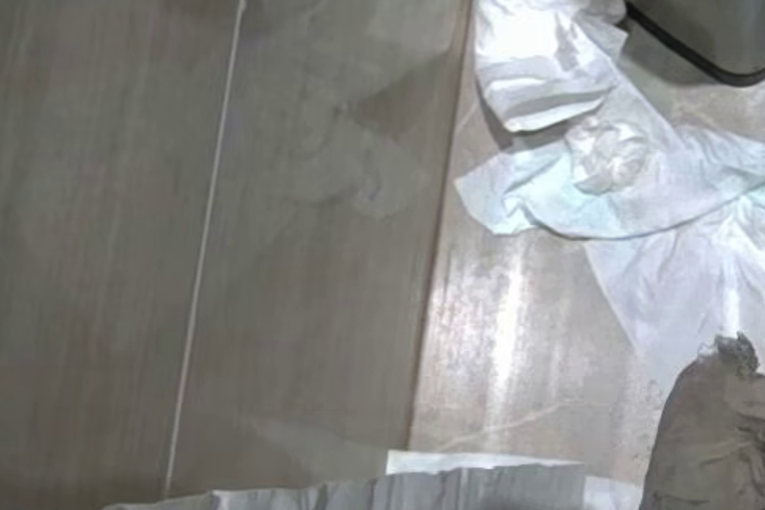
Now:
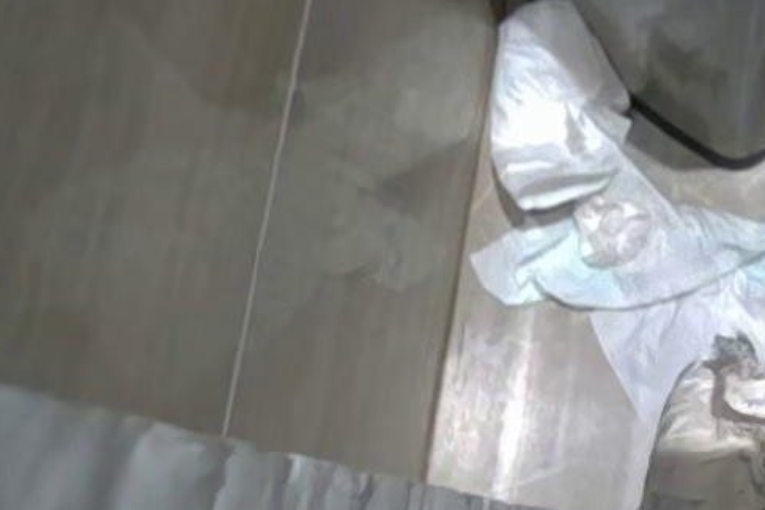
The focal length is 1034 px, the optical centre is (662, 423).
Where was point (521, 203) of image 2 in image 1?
[508, 125]
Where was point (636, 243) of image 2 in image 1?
[633, 167]
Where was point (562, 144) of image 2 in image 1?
[552, 57]
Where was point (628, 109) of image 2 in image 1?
[624, 19]
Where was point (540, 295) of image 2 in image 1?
[531, 223]
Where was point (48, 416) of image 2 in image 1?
out of view
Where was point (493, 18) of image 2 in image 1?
out of view
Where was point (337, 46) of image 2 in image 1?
out of view
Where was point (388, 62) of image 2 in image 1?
out of view
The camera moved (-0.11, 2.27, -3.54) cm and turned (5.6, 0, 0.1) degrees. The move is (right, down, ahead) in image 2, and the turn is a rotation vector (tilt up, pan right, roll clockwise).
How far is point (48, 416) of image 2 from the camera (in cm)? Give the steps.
Match in image 1: out of view, so can't triangulate
Depth ≈ 13.0 cm
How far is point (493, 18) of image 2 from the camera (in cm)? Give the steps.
Match in image 1: out of view, so can't triangulate
Depth ≈ 66.6 cm
